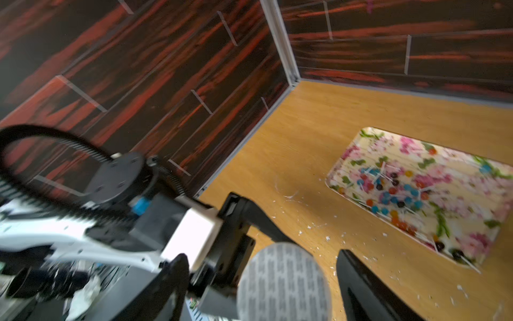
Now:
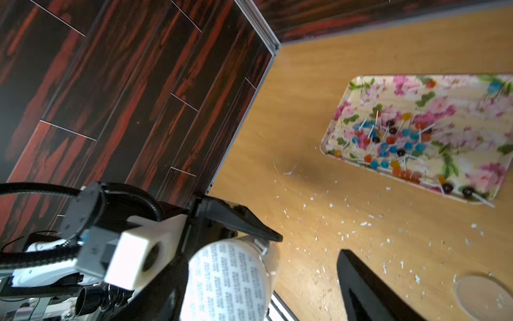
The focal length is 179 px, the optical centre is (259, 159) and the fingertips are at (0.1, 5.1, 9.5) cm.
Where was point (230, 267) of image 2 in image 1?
[296, 271]
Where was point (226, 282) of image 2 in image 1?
[290, 285]
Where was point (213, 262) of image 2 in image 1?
[279, 262]
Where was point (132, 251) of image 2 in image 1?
[195, 230]
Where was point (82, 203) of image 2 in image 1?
[120, 169]
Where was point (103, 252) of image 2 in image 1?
[164, 224]
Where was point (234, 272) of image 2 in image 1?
[299, 277]
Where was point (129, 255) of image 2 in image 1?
[192, 233]
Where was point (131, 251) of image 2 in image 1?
[194, 229]
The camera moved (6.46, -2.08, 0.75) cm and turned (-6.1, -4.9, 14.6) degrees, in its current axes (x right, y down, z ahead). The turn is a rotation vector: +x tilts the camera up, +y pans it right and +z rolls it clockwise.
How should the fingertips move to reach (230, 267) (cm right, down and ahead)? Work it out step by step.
Same point in image 1: (296, 271)
Lens distortion: small
With the camera's turn undone = (296, 271) rotated by (6.1, 4.9, -14.6) degrees = (334, 235)
Parallax in x = 334 - 230 = 104 px
Pixels from centre = 334 - 259 = 75 px
Depth = (focal length × move right - pixels from centre × move ahead) / parallax = (179 × 6.46 - 75 × 0.75) / 104 = (1156.34 - 56.25) / 104 = 1100.09 / 104 = 10.6 cm
Right of the camera ≈ -1.7 cm
Down from the camera ≈ 6.0 cm
From the fingertips = (right, down, depth) - fingertips = (-1.7, 6.0, 10.6) - (0.1, 5.1, 9.5) = (-1.8, 0.9, 1.1) cm
Is that point where the fingertips would close? maybe
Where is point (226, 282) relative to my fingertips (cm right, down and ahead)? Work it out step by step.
Same point in image 1: (290, 285)
Lens distortion: small
With the camera's turn undone = (290, 285) rotated by (6.1, 4.9, -14.6) degrees = (331, 248)
Parallax in x = 331 - 226 = 105 px
Pixels from centre = 331 - 259 = 72 px
Depth = (focal length × move right - pixels from centre × move ahead) / parallax = (179 × 6.46 - 72 × 0.75) / 105 = (1156.34 - 54) / 105 = 1102.34 / 105 = 10.5 cm
Right of the camera ≈ -2.0 cm
Down from the camera ≈ 6.7 cm
From the fingertips = (right, down, depth) - fingertips = (-2.0, 6.7, 10.5) - (0.1, 5.1, 9.5) = (-2.1, 1.6, 1.0) cm
Is that point where the fingertips would close? no
